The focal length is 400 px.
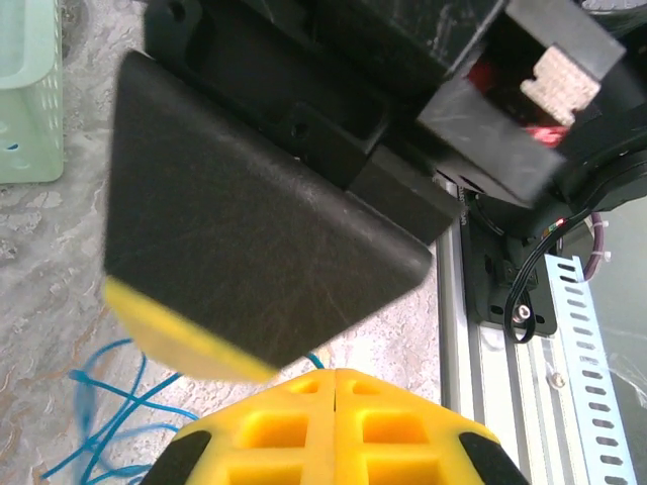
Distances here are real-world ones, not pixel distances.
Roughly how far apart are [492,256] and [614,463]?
15.4cm

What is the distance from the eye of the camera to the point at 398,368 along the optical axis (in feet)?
0.796

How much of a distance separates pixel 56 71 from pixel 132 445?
6.99 inches

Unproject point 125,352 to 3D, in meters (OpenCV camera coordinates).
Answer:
(-0.104, 0.056, 0.202)

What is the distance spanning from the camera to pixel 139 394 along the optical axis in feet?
0.641

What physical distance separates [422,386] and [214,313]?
209mm

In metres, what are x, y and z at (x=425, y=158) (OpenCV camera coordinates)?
(0.016, -0.014, 0.064)

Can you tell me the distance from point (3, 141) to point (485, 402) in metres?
0.302

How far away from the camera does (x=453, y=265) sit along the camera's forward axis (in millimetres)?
293

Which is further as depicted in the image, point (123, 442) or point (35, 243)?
point (35, 243)

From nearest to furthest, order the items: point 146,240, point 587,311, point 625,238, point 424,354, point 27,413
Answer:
1. point 146,240
2. point 27,413
3. point 424,354
4. point 587,311
5. point 625,238

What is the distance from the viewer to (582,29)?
0.158 feet

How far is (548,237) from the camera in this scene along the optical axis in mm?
273

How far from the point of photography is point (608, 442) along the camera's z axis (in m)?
0.262

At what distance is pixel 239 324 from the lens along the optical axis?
0.063 metres

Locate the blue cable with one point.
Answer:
(101, 424)

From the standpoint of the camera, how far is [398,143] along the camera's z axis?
61 millimetres

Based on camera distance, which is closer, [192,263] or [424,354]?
[192,263]
